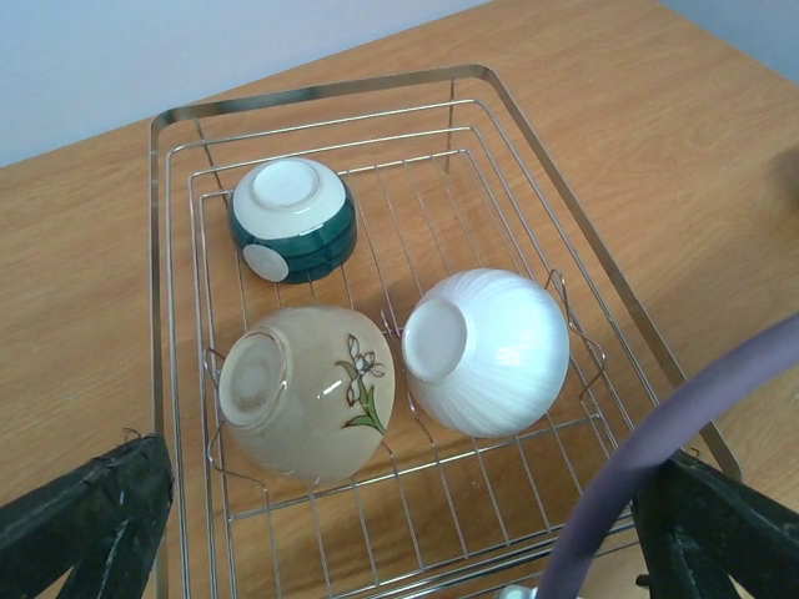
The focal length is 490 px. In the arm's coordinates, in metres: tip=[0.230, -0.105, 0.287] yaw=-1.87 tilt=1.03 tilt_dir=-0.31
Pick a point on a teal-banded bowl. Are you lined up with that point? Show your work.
Teal-banded bowl: at (292, 219)
Spot straight below the gripper: (388, 572)
Offset right in the image: about -0.082 m
Offset up in the image: about 0.238 m
Image right, in the arm's axes = (cos(yaw), sin(yaw)) = (cos(-1.87), sin(-1.87)) = (-0.295, -0.956)
Image up, in the arm's axes = (-sin(yaw), cos(yaw)) = (0.956, -0.295)
Move = offset right * image right + offset up * image up = -0.082 * (-0.295, -0.956) + 0.238 * (0.956, -0.295) = (0.252, 0.008) m
New position = tip + move = (0.230, -0.105) + (0.252, 0.008) = (0.482, -0.097) m
Length of the move = sqrt(0.252^2 + 0.008^2) = 0.252 m
Lined up (within 0.02 m)? 0.252 >= 0.02, so no
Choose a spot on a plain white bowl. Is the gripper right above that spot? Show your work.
Plain white bowl: at (487, 333)
Spot straight below the gripper: (388, 572)
Offset right in the image: about 0.056 m
Offset up in the image: about 0.120 m
Image right, in the arm's axes = (cos(yaw), sin(yaw)) = (cos(-1.87), sin(-1.87)) = (-0.295, -0.956)
Image up, in the arm's axes = (-sin(yaw), cos(yaw)) = (0.956, -0.295)
Move = offset right * image right + offset up * image up = 0.056 * (-0.295, -0.956) + 0.120 * (0.956, -0.295) = (0.098, -0.089) m
New position = tip + move = (0.230, -0.105) + (0.098, -0.089) = (0.328, -0.194) m
Length of the move = sqrt(0.098^2 + (-0.089)^2) = 0.132 m
Lined up (within 0.02 m)? 0.132 >= 0.02, so no
